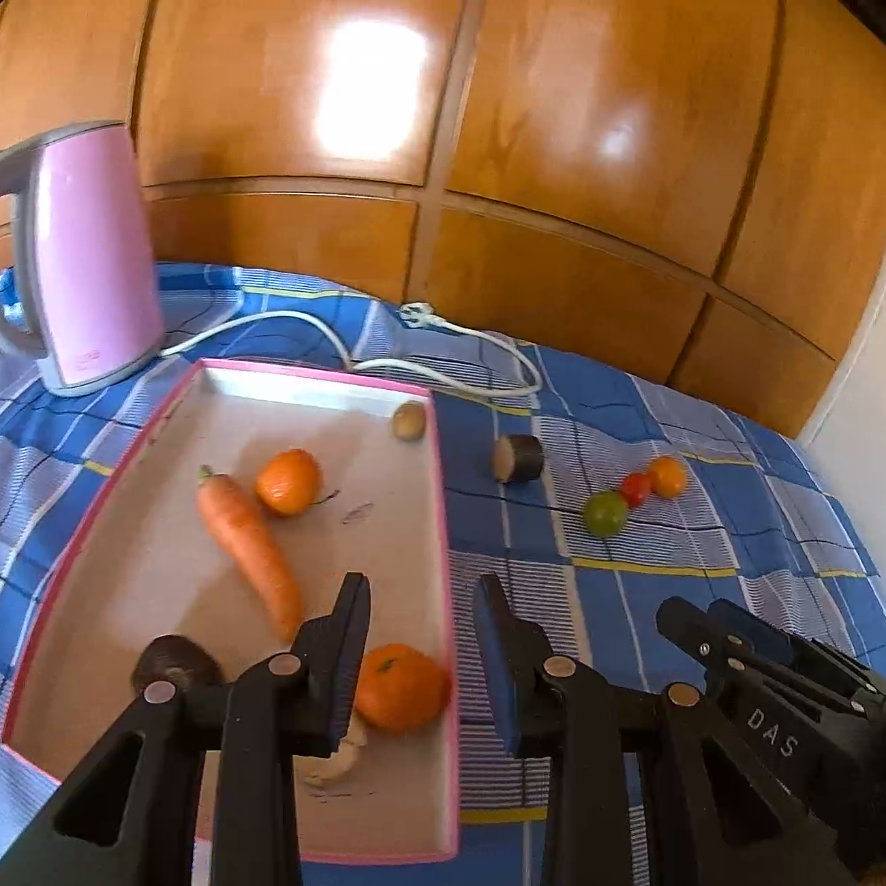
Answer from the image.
**Question:** On which side should I place a label so it sits over the green tomato seen at (x=606, y=509), left or right?
**Answer:** Right.

**Question:** Turn this photo 90° to the right: does the green tomato seen at (x=606, y=509) end up below or above the carrot?
**Answer:** Below.

**Question:** If the photo were cut vertically halfway between the orange seen at (x=288, y=484) and the red tomato seen at (x=636, y=484), would the red tomato seen at (x=636, y=484) be on the right or left piece?
**Answer:** Right.

**Question:** In a horizontally flipped copy of this image, which side of the red tomato seen at (x=636, y=484) would the carrot be on, right or left?
**Answer:** Right.

**Question:** One statement says the orange seen at (x=288, y=484) is right of the image centre; another says it is left. Which should be rejected, the second or the first?
**Answer:** The first.

